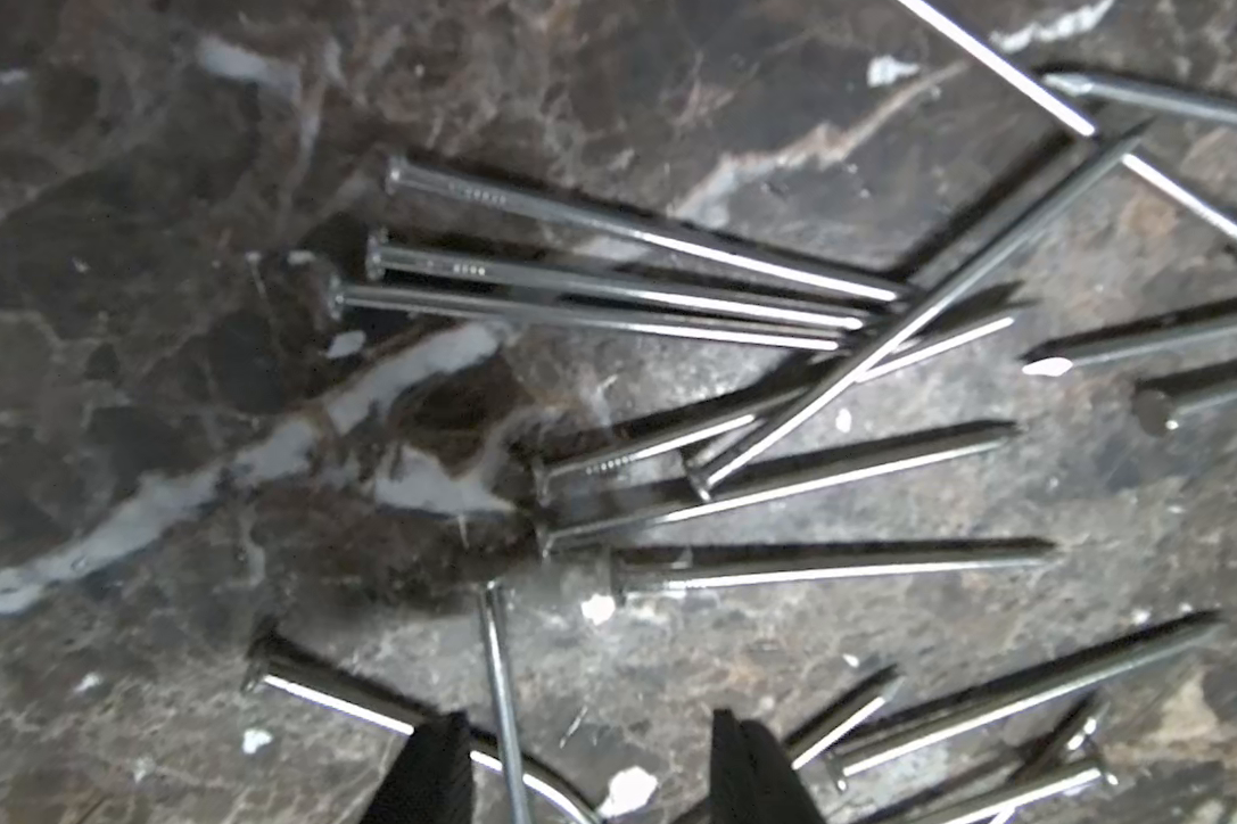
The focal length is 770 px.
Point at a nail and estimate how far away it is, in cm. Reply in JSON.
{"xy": [473, 190], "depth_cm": 9.1}
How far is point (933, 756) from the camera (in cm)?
13.6
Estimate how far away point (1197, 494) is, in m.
0.125
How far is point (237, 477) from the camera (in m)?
0.102
